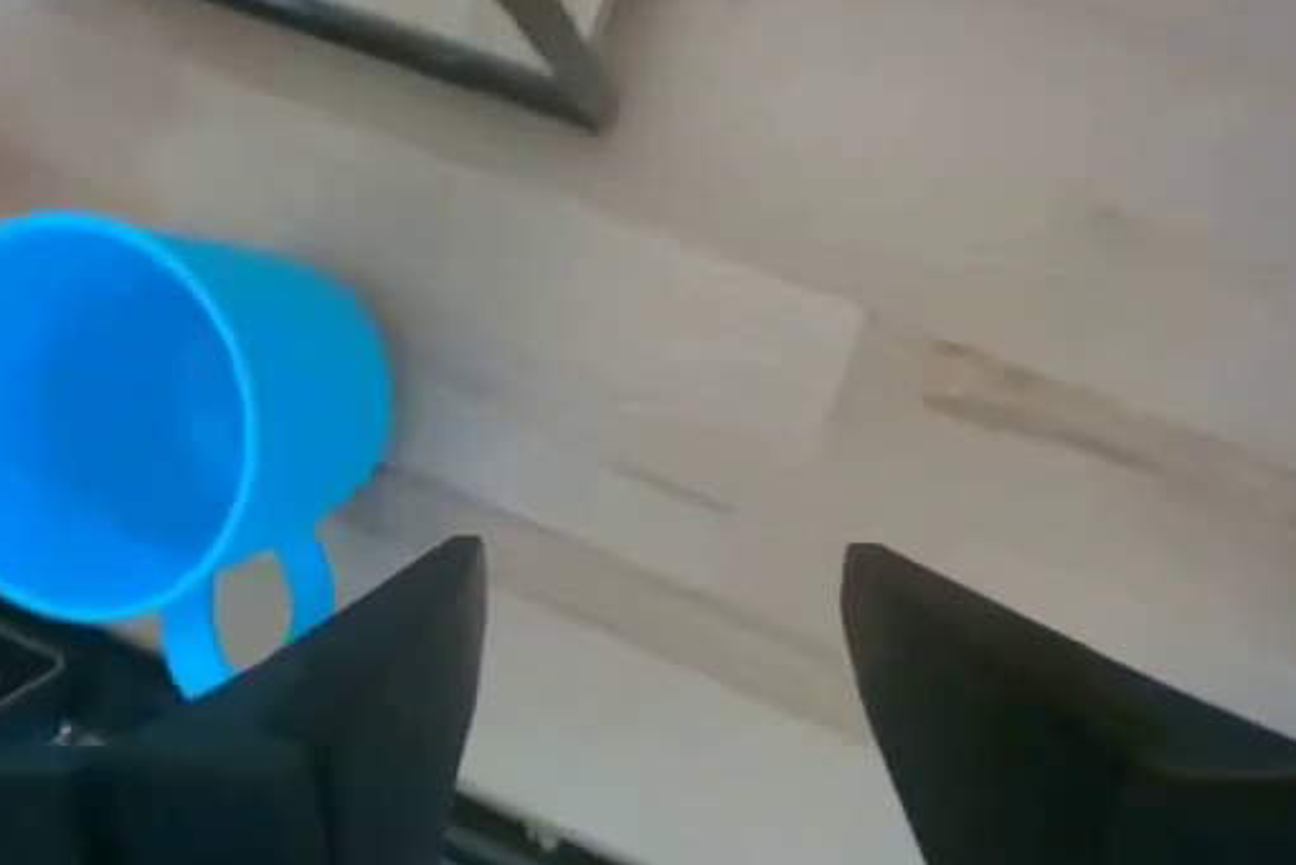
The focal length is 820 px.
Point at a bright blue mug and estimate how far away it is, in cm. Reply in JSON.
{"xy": [138, 394], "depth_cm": 24.3}
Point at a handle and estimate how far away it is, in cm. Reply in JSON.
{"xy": [188, 630], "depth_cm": 19.3}
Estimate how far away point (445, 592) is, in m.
0.083
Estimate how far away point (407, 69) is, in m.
0.243
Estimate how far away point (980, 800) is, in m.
0.075
